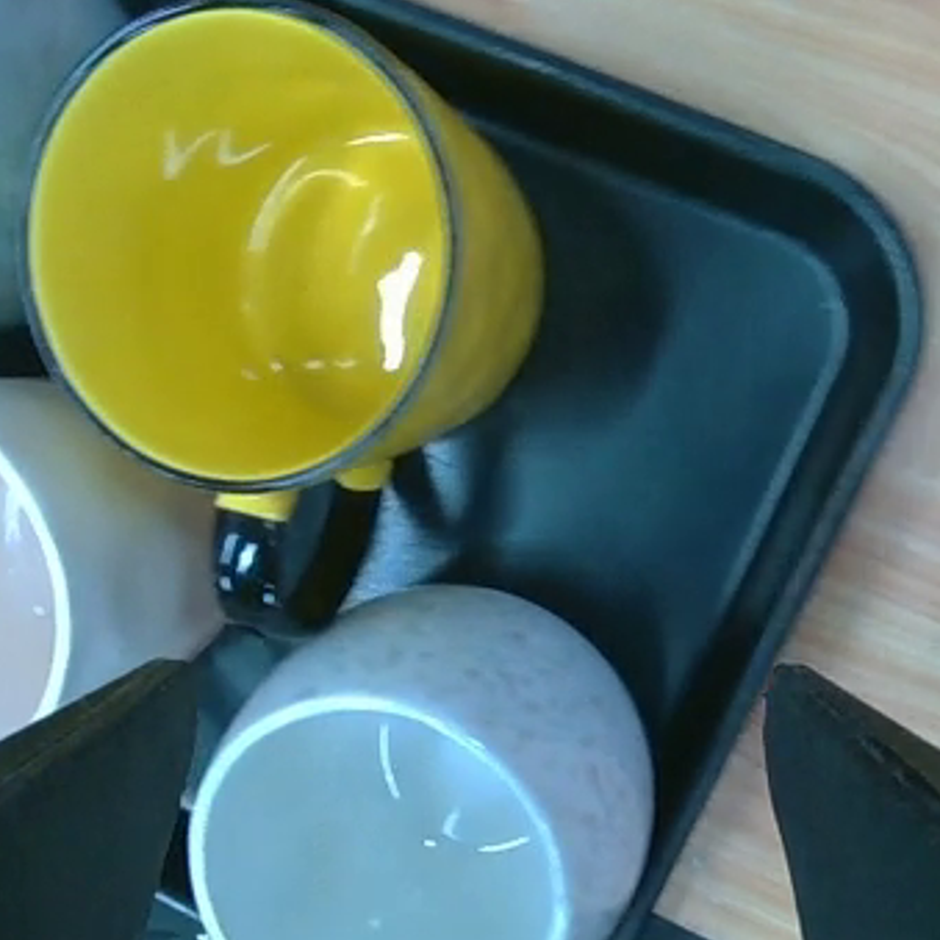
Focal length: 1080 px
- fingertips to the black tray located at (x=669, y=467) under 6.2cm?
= no
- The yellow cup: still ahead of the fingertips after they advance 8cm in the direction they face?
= yes
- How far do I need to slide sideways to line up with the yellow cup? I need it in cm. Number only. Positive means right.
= -5.1
